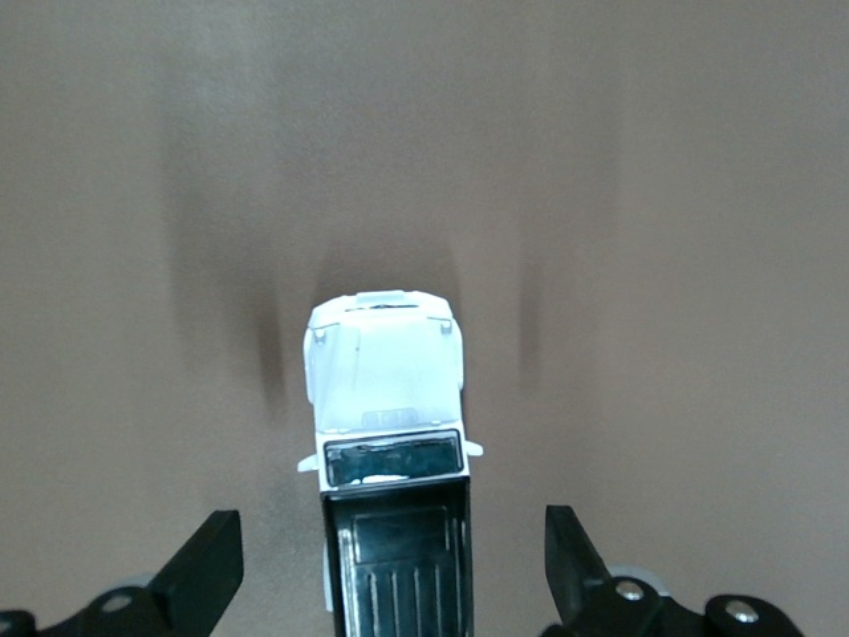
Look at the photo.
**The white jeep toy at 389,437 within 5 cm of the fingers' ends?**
Yep.

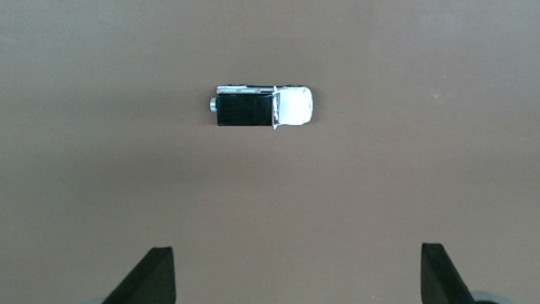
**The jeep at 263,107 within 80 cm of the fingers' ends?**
Yep.

